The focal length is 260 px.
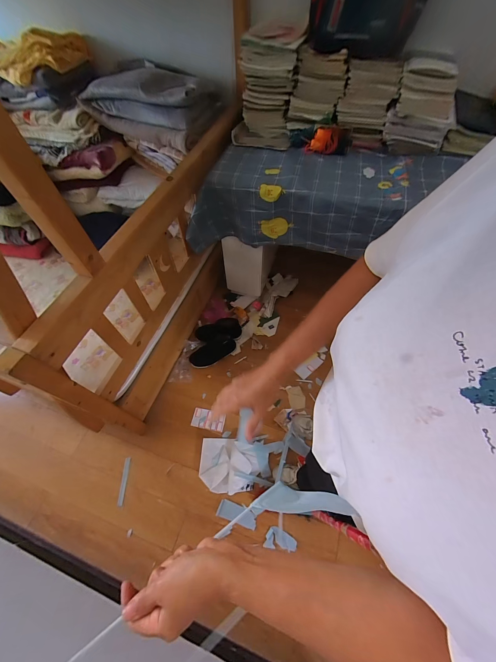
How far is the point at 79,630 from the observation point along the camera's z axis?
705mm

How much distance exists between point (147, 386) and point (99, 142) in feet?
4.149

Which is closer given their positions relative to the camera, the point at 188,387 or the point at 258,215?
the point at 258,215

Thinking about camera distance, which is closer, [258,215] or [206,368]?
[258,215]

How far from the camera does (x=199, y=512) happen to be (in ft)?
3.530

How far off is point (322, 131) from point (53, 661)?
5.901 feet

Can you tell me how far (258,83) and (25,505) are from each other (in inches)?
77.46

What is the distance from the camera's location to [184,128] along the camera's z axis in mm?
1151

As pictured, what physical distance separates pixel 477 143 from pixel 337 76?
0.570m

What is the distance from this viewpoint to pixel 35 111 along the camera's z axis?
1307 millimetres

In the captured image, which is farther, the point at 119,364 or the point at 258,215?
the point at 258,215

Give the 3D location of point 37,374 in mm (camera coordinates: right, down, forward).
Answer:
(-510, 105, 622)

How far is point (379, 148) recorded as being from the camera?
1040 millimetres

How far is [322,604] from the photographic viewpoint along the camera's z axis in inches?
9.10

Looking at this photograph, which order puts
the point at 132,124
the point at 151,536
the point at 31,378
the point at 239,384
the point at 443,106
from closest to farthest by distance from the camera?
the point at 239,384 < the point at 31,378 < the point at 443,106 < the point at 151,536 < the point at 132,124

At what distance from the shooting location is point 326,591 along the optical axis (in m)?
0.240

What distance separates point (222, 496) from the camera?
1.108 meters

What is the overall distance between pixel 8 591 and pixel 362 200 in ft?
5.456

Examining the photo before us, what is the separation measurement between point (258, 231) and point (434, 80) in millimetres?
743

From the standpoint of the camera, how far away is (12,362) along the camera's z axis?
0.574 m

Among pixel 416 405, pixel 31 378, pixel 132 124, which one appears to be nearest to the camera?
pixel 416 405

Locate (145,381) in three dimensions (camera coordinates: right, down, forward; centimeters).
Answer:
(-47.8, 23.7, 119.8)

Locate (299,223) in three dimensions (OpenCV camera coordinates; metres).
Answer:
(0.214, -0.446, 1.063)
